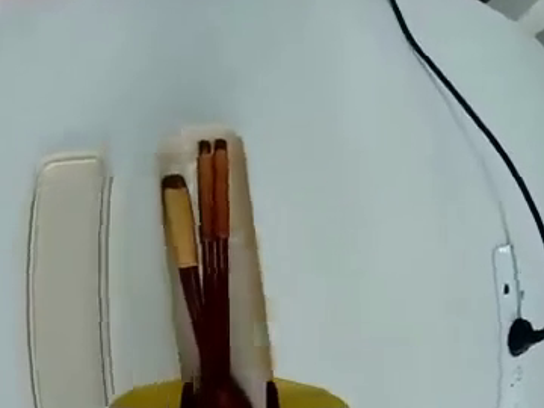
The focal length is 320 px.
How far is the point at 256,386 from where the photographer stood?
6.24 inches

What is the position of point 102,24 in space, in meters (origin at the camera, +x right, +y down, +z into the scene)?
(-0.140, -0.165, 0.220)

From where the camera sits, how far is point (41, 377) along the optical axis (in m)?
0.14

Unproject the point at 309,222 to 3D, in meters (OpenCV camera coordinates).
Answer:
(0.024, 0.012, 0.207)

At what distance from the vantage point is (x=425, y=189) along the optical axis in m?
0.24

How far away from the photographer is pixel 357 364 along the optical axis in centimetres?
18.7

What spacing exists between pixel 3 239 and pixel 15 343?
0.230 ft

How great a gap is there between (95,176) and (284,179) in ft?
0.41

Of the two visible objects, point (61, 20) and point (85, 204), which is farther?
point (61, 20)

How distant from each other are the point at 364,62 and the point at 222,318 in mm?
249

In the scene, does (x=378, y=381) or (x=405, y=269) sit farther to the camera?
(x=405, y=269)

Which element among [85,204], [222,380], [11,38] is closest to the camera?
[222,380]

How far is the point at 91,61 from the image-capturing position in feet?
0.68

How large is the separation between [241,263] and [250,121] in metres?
0.10

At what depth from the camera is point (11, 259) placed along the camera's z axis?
15.1 centimetres

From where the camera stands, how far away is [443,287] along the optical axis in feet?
0.72

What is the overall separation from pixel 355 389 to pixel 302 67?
244mm

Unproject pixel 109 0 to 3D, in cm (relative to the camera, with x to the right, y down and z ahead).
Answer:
(-14.3, -20.2, 23.2)

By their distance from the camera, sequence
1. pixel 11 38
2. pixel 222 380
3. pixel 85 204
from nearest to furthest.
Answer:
pixel 222 380 → pixel 85 204 → pixel 11 38

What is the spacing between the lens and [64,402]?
0.13 m

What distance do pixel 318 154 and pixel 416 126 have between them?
0.362 ft

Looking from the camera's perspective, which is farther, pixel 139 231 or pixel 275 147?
pixel 275 147

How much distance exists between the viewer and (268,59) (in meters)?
0.24
